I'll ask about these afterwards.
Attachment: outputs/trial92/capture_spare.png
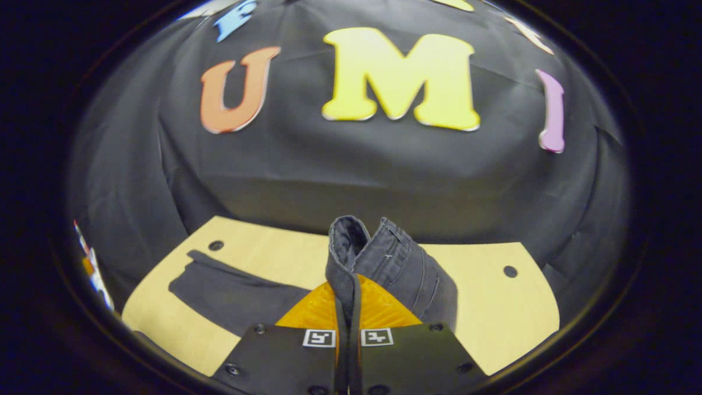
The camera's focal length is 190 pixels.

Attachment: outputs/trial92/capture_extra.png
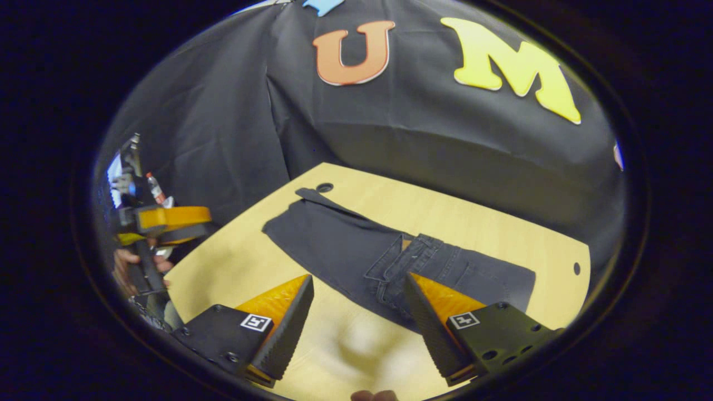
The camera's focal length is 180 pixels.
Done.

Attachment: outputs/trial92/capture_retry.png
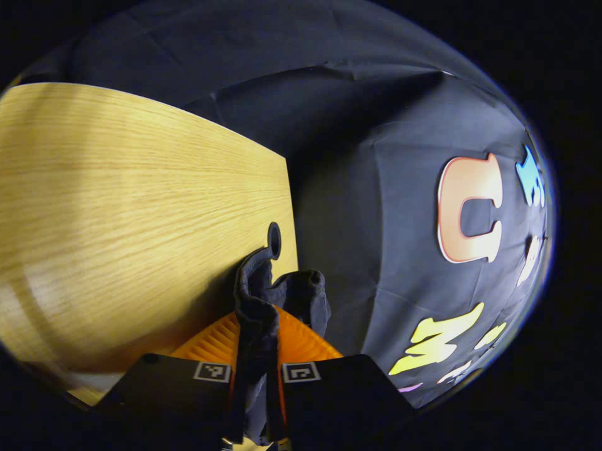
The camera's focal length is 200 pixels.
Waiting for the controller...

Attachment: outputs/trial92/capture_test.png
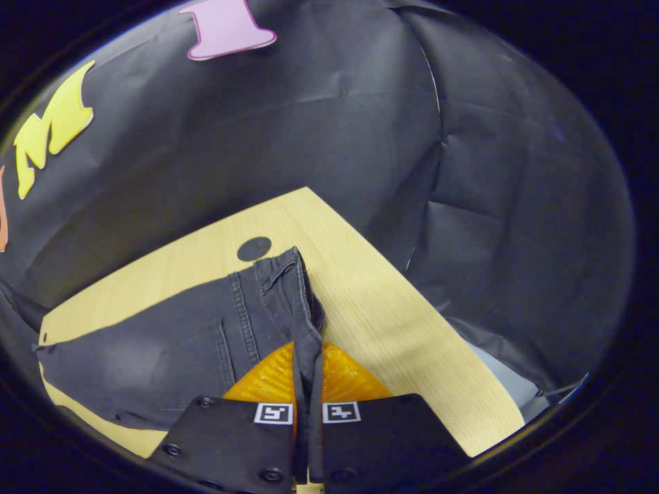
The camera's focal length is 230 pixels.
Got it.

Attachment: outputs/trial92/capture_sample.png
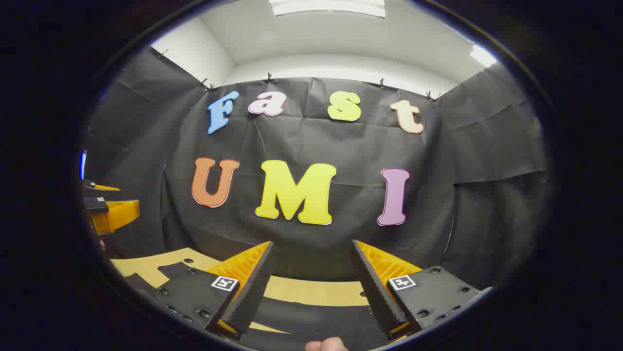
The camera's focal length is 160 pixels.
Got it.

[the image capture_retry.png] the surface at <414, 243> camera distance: 370 millimetres
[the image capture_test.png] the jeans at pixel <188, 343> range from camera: 182 millimetres
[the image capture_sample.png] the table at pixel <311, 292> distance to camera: 519 millimetres
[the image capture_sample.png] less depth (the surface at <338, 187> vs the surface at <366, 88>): The surface at <338, 187>
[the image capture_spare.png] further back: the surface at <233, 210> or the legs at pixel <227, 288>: The surface at <233, 210>
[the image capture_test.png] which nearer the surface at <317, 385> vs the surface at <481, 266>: The surface at <317, 385>
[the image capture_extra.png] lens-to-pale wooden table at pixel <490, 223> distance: 357 millimetres
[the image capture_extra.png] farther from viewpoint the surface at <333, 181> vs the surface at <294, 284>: The surface at <333, 181>
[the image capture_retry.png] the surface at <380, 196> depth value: 361 millimetres
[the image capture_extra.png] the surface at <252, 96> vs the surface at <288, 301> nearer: The surface at <288, 301>
